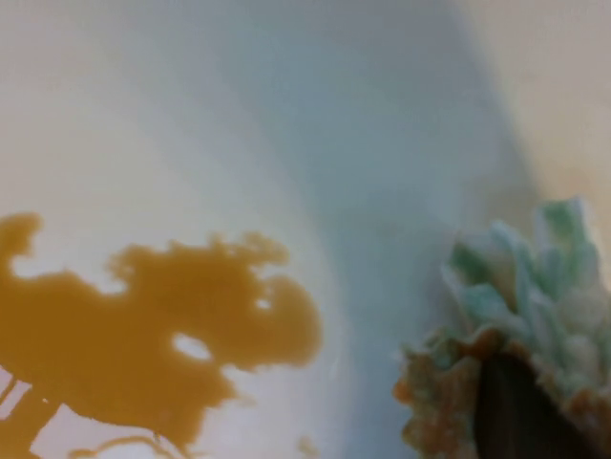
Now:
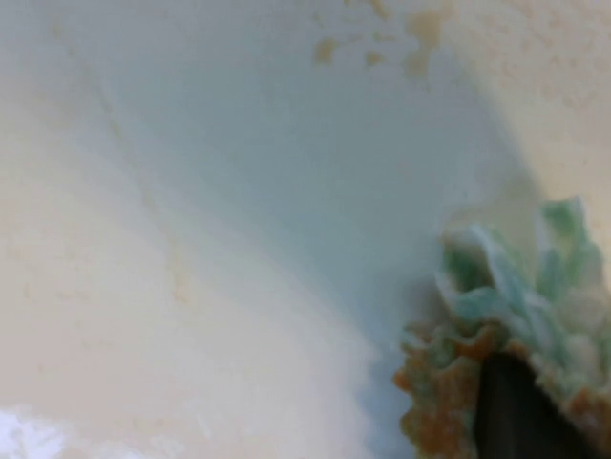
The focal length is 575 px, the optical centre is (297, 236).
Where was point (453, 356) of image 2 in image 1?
moved
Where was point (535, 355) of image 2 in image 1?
moved
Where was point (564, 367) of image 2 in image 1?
on the gripper
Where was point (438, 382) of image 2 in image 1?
moved
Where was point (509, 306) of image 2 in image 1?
moved
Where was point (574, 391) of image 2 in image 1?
on the gripper
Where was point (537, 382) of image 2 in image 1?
on the gripper
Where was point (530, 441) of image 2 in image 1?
on the gripper
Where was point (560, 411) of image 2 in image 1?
on the gripper
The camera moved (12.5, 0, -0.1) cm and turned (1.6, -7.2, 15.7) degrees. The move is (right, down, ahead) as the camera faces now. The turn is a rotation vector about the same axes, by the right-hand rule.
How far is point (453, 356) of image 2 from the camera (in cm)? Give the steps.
Same point in image 1: it moved, so can't triangulate
Estimated depth ≈ 13.1 cm
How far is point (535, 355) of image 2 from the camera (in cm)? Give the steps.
Same point in image 1: it moved, so can't triangulate
Estimated depth ≈ 11.8 cm
